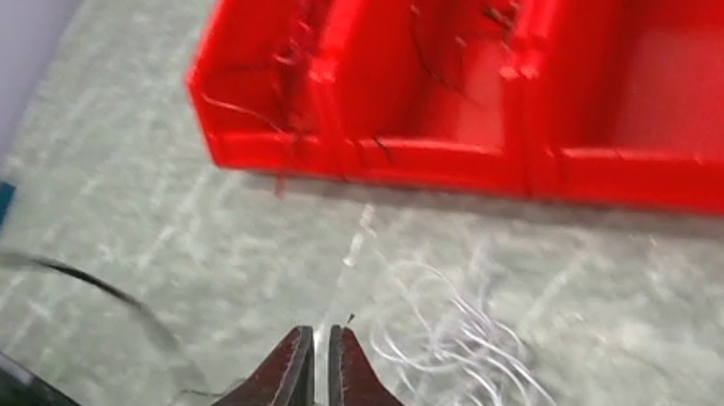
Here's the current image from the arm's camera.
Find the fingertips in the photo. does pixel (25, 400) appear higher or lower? lower
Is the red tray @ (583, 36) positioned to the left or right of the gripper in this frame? right
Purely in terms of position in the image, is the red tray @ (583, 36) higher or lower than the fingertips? higher
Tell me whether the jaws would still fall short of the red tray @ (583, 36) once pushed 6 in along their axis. yes
